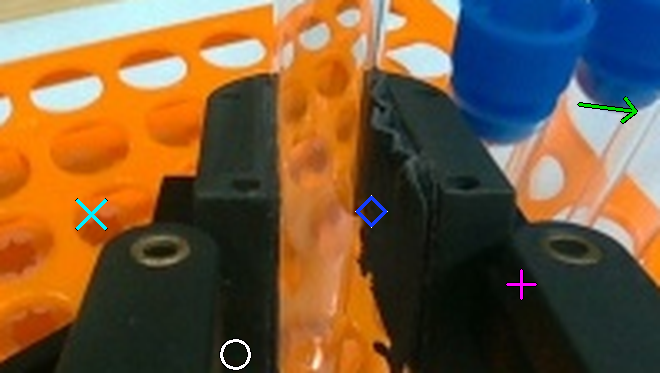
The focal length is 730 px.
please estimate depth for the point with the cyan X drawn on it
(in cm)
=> 15.1 cm
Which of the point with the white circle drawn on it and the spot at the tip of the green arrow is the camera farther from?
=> the spot at the tip of the green arrow
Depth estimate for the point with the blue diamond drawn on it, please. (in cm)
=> 9.1 cm
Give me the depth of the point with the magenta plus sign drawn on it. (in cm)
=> 7.2 cm
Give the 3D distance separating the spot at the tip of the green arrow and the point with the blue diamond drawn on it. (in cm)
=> 4.6 cm
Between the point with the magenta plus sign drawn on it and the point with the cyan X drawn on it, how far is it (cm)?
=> 10.5 cm
